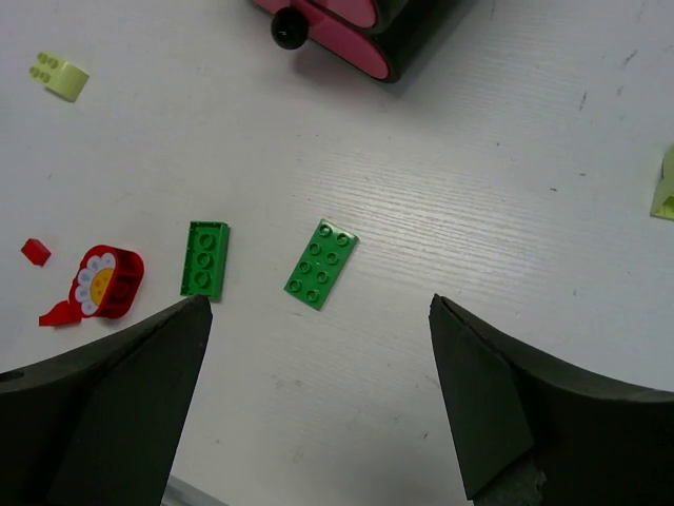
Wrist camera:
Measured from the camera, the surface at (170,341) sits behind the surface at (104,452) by 32 millimeters.
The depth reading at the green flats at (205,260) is 346 millimeters.
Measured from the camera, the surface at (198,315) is 138 millimeters away.
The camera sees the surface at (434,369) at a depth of 292 millimeters.
